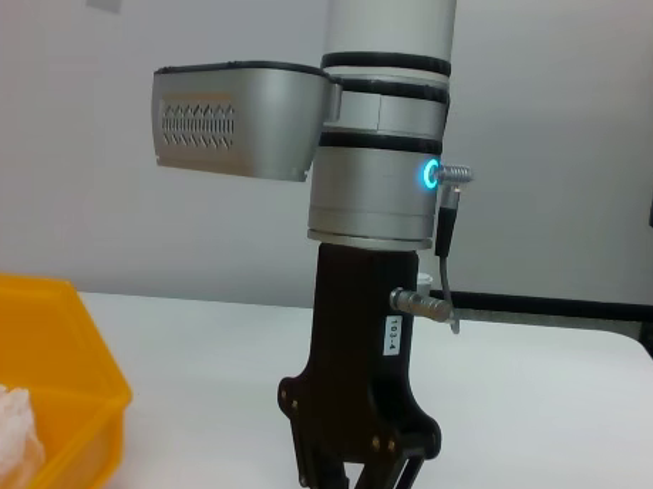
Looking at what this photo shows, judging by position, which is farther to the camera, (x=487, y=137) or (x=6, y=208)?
(x=487, y=137)

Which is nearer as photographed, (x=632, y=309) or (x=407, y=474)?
(x=407, y=474)

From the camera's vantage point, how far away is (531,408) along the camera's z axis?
604 mm

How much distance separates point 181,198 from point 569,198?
201.0 cm

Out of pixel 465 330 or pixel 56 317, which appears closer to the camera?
pixel 56 317

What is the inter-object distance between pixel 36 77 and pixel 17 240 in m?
0.154

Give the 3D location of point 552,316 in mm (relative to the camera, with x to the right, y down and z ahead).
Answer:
(708, 226, 2795)

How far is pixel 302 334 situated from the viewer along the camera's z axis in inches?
27.68

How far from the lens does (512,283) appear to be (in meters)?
2.698

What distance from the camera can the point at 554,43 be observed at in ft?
8.054

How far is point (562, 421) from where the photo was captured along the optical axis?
588mm

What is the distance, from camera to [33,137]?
764 mm

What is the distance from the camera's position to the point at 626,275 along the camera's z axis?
2.688 m

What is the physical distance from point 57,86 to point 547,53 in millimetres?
1949

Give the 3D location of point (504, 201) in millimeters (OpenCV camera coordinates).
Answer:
(524, -129, 2611)

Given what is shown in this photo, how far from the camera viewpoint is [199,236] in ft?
2.601

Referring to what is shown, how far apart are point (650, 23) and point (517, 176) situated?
538 mm

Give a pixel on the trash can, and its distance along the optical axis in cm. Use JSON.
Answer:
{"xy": [34, 364], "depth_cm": 45.2}
